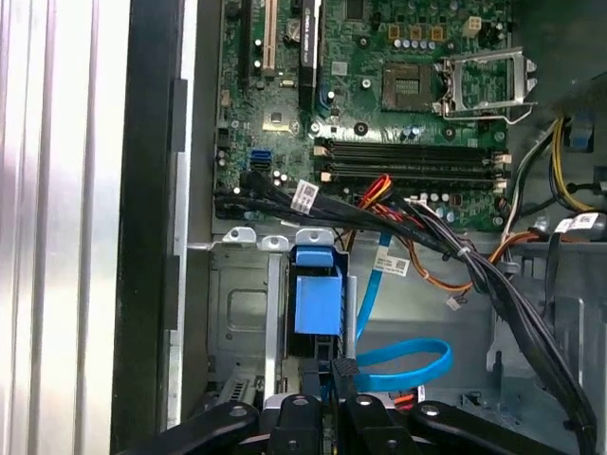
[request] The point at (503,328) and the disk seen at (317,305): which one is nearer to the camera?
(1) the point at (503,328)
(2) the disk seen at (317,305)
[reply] (2)
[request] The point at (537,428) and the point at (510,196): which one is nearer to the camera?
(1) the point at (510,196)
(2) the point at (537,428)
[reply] (2)
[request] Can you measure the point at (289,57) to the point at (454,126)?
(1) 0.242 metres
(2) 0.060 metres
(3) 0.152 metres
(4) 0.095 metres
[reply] (3)
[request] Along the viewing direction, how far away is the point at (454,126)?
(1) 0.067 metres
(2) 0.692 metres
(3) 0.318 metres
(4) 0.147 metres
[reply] (3)
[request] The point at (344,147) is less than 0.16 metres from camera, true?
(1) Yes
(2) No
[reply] (2)
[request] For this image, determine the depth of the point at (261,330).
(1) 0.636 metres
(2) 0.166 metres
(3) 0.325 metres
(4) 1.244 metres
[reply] (3)
